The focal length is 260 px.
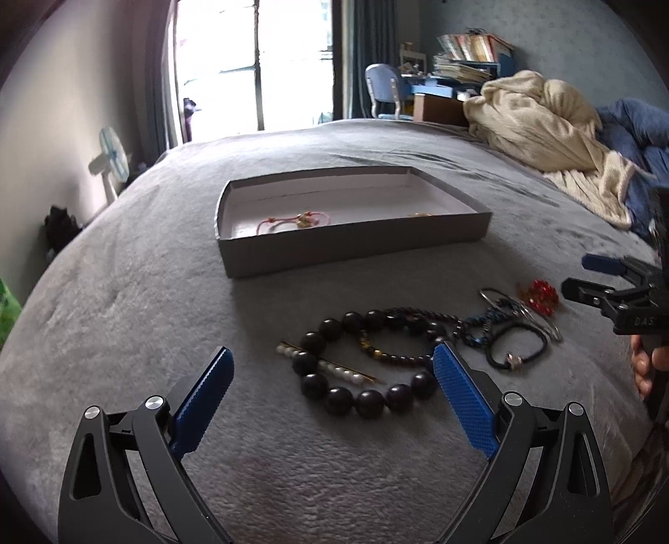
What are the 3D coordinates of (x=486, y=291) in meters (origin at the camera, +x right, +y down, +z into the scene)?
(0.134, 0.013, 0.201)

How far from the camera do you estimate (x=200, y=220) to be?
0.305 meters

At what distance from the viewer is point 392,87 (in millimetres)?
1176

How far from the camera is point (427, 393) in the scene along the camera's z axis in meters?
0.115

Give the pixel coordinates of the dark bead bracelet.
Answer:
(355, 368)

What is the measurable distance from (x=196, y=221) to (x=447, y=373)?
33.0 centimetres

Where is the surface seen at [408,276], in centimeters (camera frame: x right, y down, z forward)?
(6.3, 0.0, 21.4)

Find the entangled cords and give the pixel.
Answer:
(481, 330)

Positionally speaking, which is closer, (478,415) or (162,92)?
(478,415)

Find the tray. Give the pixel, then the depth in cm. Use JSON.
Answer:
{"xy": [346, 250], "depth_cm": 22.1}

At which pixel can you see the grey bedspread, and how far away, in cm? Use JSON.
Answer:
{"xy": [125, 301], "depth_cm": 17.7}

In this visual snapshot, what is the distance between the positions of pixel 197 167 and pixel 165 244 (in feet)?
1.328

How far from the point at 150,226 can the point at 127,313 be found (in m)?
0.191

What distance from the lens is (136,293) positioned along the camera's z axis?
0.611ft

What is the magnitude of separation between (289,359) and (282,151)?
24.01 inches

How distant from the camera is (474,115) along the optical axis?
985 mm

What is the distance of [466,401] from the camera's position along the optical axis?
0.074 metres

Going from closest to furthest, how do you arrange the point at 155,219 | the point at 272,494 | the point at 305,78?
the point at 272,494 → the point at 155,219 → the point at 305,78

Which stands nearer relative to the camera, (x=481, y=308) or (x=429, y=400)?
(x=429, y=400)

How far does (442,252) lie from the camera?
0.248 metres

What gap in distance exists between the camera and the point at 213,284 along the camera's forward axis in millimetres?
201
